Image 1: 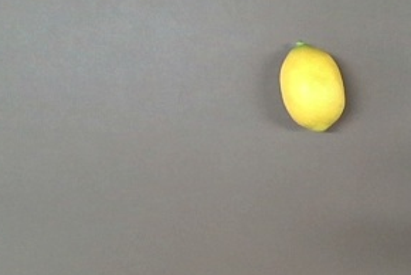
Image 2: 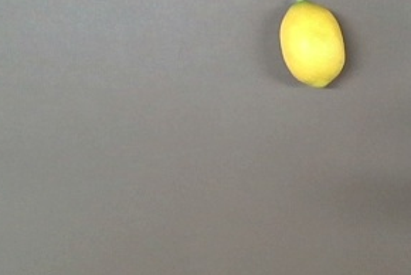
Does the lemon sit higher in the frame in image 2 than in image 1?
Yes
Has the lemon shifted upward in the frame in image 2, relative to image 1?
Yes
